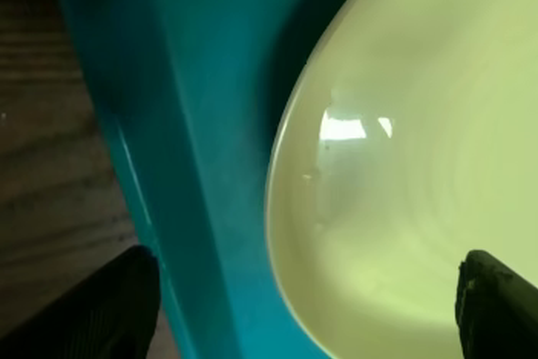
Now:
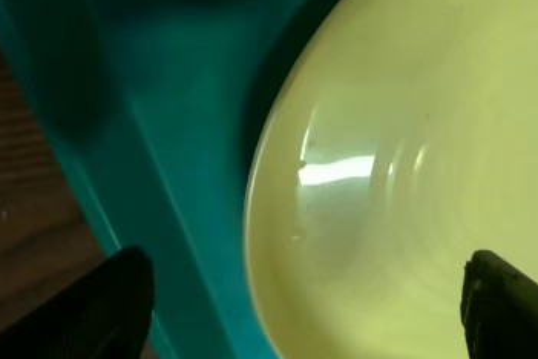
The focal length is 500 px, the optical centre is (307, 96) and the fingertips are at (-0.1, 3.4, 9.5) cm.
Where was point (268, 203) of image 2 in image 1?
[291, 151]
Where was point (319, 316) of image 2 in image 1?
[319, 257]
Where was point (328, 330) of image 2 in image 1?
[326, 272]
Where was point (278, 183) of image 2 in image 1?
[302, 137]
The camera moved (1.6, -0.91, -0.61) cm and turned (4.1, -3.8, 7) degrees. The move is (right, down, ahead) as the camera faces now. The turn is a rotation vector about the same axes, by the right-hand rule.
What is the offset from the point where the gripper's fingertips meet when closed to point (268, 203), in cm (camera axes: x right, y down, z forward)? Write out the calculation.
Same point in image 1: (291, 151)
Lens distortion: small
Corrected for the turn = (291, 151) rotated by (-4.1, 3.8, -7) degrees = (333, 187)
Shift in x = 333 - 268 = 65 px
Pixels from centre = 333 - 307 = 26 px
Depth = (focal length * move right - pixels from centre * move ahead) / shift = (500 * 1.6 - 26 * (-0.61)) / 65 = (800 - (-15.86)) / 65 = 815.86 / 65 = 12.6 cm
Right of the camera = (x - centre x) * depth / focal length = (268 - 307) * 12.6 / 500 = -1.0 cm
Down from the camera = (y - centre y) * depth / focal length = (203 - 96) * 12.6 / 500 = 2.7 cm
Offset = (right, down, depth) - fingertips = (-1.0, 2.7, 12.6) - (-0.1, 3.4, 9.5) = (-0.9, -0.7, 3.1) cm
Between the fingers? no
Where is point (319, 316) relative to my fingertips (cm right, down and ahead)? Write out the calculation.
Same point in image 1: (319, 257)
Lens distortion: small
Corrected for the turn = (319, 257) rotated by (-4.1, 3.8, -7) degrees = (375, 294)
Shift in x = 375 - 319 = 56 px
Pixels from centre = 375 - 307 = 68 px
Depth = (focal length * move right - pixels from centre * move ahead) / shift = (500 * 1.6 - 68 * (-0.61)) / 56 = (800 - (-41.48)) / 56 = 841.48 / 56 = 15.0 cm
Right of the camera = (x - centre x) * depth / focal length = (319 - 307) * 15.0 / 500 = 0.4 cm
Down from the camera = (y - centre y) * depth / focal length = (316 - 96) * 15.0 / 500 = 6.6 cm
Offset = (right, down, depth) - fingertips = (0.4, 6.6, 15.0) - (-0.1, 3.4, 9.5) = (0.5, 3.2, 5.5) cm
Between the fingers? no
